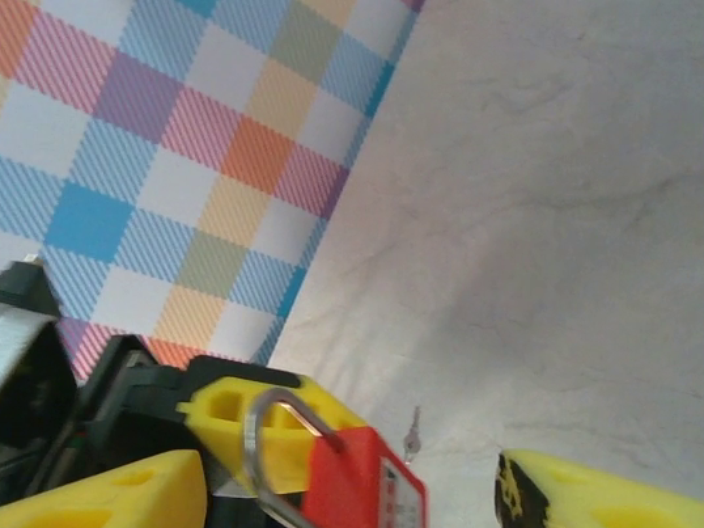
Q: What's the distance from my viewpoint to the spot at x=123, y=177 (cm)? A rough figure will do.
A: Somewhere near 67 centimeters.
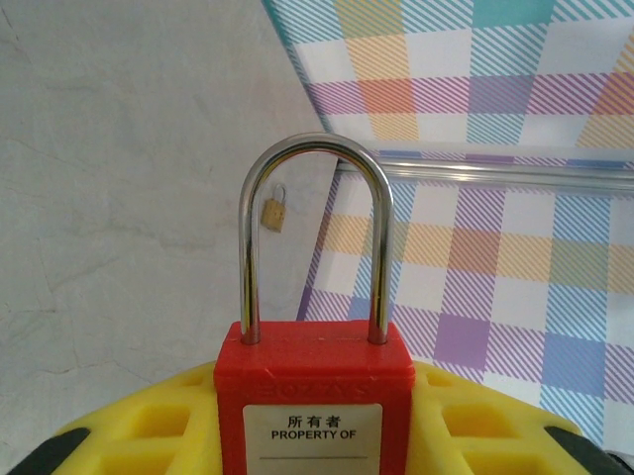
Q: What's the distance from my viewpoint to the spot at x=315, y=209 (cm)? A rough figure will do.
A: Somewhere near 75 centimeters.
